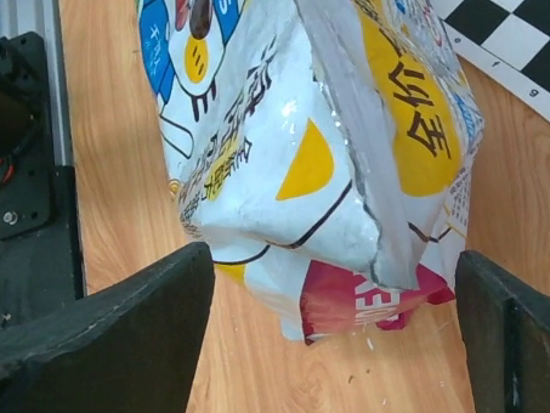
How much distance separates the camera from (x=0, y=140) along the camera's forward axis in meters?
0.471

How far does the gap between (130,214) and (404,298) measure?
0.277m

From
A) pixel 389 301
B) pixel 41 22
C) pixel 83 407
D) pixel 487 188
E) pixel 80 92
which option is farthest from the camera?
pixel 41 22

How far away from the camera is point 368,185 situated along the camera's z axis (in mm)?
115

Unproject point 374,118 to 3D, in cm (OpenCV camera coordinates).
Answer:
(2.5, -2.2, 12.5)

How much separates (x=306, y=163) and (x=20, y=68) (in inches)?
18.43

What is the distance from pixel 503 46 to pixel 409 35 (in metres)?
0.225

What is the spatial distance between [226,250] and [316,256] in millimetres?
104

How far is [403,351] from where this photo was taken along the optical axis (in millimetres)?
347

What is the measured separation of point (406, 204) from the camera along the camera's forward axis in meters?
0.129

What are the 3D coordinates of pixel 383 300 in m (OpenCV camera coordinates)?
(0.052, 0.045, 0.246)

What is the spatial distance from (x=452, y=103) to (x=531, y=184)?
0.703ft

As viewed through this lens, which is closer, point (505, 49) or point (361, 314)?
point (361, 314)

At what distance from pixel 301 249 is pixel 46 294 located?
37.5cm

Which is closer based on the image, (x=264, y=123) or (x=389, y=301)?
(x=264, y=123)

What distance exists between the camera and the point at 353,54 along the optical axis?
14.0 cm

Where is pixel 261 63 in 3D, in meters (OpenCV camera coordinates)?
(-0.004, -0.046, 0.168)

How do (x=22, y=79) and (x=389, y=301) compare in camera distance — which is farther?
(x=22, y=79)

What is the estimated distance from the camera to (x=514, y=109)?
0.360m

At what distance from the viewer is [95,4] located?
53.1 cm

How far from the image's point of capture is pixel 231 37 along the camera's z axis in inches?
8.44

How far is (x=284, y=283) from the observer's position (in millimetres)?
222

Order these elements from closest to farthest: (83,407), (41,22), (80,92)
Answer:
(83,407), (80,92), (41,22)
